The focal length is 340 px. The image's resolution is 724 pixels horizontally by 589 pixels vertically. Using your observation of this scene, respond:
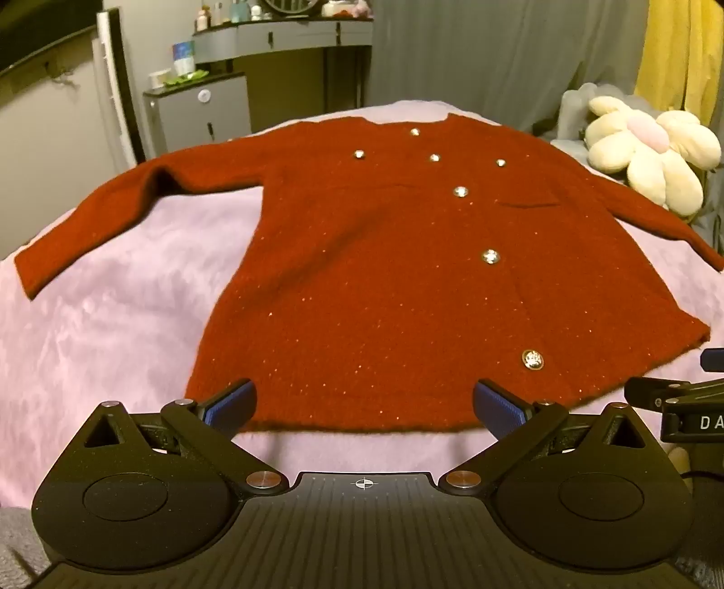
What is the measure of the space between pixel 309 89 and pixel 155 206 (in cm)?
190.1

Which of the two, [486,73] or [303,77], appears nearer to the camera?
[486,73]

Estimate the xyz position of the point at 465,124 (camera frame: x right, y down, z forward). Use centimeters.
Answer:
(19.4, -34.4, 58.0)

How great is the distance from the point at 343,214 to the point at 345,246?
0.184 ft

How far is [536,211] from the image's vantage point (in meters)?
0.397

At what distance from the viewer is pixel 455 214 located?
0.370 metres

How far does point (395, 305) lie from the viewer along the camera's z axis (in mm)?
273

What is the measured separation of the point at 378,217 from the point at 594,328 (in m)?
0.248

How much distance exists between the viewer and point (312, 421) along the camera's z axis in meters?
0.204

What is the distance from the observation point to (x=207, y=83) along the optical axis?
106.5cm

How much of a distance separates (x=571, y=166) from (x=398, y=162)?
13.46 inches

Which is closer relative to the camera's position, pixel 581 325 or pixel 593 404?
pixel 593 404

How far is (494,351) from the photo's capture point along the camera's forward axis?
248 millimetres

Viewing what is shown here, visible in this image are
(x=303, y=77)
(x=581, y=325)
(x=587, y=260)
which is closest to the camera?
(x=581, y=325)

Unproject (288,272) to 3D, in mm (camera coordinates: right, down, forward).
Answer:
(-66, -24, 286)

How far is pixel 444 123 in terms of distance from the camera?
578 mm

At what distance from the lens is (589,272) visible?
32.1 centimetres

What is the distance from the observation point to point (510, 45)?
100.6cm

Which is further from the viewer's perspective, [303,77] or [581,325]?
[303,77]

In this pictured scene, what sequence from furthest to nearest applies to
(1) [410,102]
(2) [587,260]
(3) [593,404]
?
(1) [410,102], (2) [587,260], (3) [593,404]

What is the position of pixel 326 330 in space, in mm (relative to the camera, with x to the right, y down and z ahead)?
(-29, 22, 251)

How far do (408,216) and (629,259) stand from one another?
30.2cm
